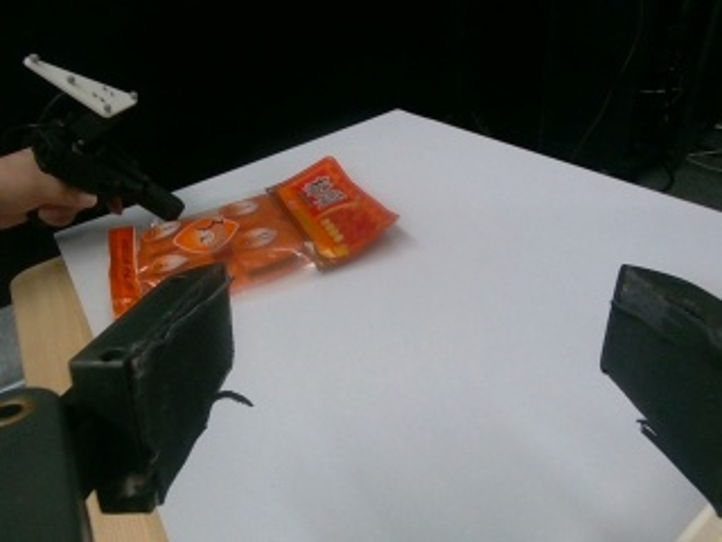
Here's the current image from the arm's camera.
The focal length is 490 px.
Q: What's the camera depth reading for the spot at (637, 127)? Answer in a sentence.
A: It's roughly 160.4 centimetres from the lens.
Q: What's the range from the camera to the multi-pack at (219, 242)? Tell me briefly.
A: 45.7 centimetres.
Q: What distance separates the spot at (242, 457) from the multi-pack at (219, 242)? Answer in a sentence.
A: It's about 22.2 centimetres.
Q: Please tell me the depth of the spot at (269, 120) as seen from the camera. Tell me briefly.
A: Roughly 130.8 centimetres from the viewpoint.
